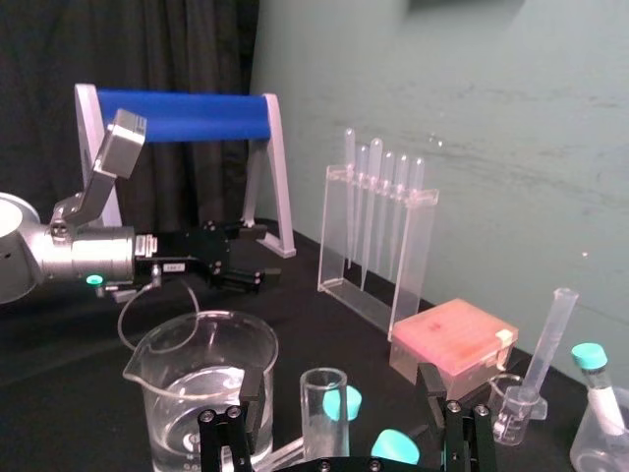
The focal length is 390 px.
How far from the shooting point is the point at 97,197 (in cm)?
33.2

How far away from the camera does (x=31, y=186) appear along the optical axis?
1.035 m

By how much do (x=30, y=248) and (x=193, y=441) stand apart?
243 mm

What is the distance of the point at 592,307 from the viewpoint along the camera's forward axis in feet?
2.100

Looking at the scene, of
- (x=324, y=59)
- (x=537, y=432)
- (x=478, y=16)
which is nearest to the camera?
(x=537, y=432)

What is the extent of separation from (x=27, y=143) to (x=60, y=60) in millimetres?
230

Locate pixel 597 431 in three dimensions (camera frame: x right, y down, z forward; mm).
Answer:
(224, 152, 308)

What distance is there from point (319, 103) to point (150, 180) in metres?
0.523

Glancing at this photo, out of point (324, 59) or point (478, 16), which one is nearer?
point (478, 16)

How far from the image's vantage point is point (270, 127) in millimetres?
658

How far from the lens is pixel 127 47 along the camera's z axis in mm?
997

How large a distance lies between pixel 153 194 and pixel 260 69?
1.981ft

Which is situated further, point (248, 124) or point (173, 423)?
point (248, 124)

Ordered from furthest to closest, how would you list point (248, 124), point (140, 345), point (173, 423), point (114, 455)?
1. point (248, 124)
2. point (114, 455)
3. point (140, 345)
4. point (173, 423)

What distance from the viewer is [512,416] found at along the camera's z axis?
33.4 cm

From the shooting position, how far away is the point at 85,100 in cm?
48.3

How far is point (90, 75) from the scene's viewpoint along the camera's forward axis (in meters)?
1.008

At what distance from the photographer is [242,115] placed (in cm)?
62.4

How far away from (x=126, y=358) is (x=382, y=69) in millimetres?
814

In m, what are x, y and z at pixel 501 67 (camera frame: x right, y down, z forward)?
(0.330, -0.316, 0.692)

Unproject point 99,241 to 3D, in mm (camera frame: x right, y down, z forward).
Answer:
(-210, -1, 370)

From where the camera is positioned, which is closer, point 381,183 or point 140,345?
point 140,345

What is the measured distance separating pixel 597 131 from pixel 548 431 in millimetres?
471
